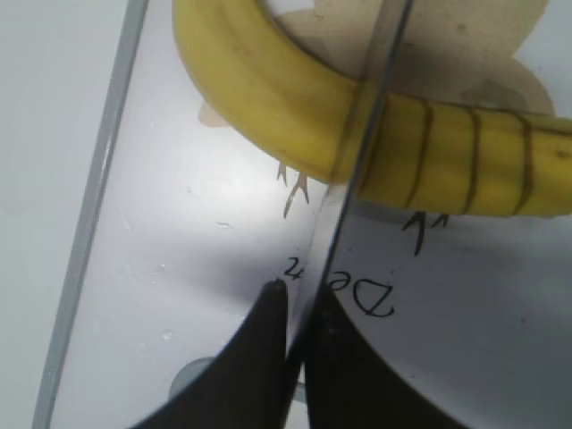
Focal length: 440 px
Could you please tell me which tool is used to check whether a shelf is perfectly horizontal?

A spirit level

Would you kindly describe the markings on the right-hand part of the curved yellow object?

Dark bands running across it

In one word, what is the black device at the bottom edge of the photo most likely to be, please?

Gripper

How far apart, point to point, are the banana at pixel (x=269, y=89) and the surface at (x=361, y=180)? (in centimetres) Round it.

Approximately 4 cm.

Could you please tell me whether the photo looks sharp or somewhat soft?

The photo looks somewhat soft and blurry.

